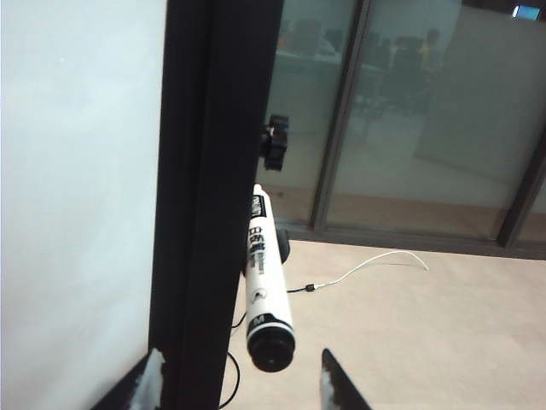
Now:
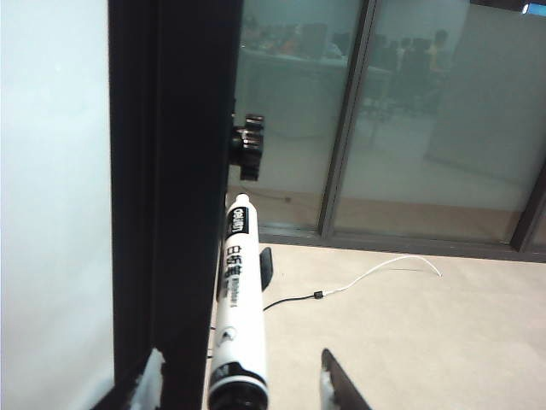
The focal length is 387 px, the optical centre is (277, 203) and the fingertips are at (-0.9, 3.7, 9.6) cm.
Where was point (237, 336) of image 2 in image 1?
[267, 295]
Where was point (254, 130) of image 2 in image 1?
[280, 128]
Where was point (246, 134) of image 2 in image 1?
[273, 131]
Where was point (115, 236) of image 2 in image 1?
[158, 219]
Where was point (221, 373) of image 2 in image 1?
[258, 321]
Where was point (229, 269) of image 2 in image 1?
[253, 245]
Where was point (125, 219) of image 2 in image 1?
[169, 203]
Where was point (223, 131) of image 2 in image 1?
[257, 128]
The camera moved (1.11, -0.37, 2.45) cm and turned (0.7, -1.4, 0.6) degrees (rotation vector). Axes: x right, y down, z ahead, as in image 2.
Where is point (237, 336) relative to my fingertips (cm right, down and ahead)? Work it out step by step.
In image 1: (267, 295)
Lens distortion: small
With the camera's turn undone = (267, 295) rotated by (-0.7, 1.4, -0.6) degrees = (277, 300)
Parallax in x = 277 - 237 = 40 px
Pixels from centre = 277 - 277 = 0 px
Depth = (focal length * move right - pixels from centre * move ahead) / parallax = (387 * 1.11 - 0 * 2.45) / 40 = (429.57 - 0) / 40 = 429.57 / 40 = 10.7 cm
Right of the camera = (x - centre x) * depth / focal length = (237 - 277) * 10.7 / 387 = -1.1 cm
Down from the camera = (y - centre y) * depth / focal length = (336 - 203) * 10.7 / 387 = 3.7 cm
From the fingertips = (right, down, depth) - fingertips = (-1.1, 3.7, 10.7) - (-0.9, 3.7, 9.6) = (-0.2, 0.0, 1.1) cm
Between the fingers? maybe
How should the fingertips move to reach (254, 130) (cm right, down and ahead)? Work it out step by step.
In image 1: (280, 128)
Lens distortion: small
With the camera's turn undone = (280, 128) rotated by (-0.7, 1.4, -0.6) degrees = (289, 133)
Parallax in x = 289 - 254 = 35 px
Pixels from centre = 289 - 277 = 12 px
Depth = (focal length * move right - pixels from centre * move ahead) / parallax = (387 * 1.11 - 12 * 2.45) / 35 = (429.57 - 29.4) / 35 = 400.17 / 35 = 11.4 cm
Right of the camera = (x - centre x) * depth / focal length = (254 - 277) * 11.4 / 387 = -0.7 cm
Down from the camera = (y - centre y) * depth / focal length = (130 - 203) * 11.4 / 387 = -2.2 cm
From the fingertips = (right, down, depth) - fingertips = (-0.7, -2.2, 11.4) - (-0.9, 3.7, 9.6) = (0.2, -5.9, 1.8) cm
Between the fingers? no
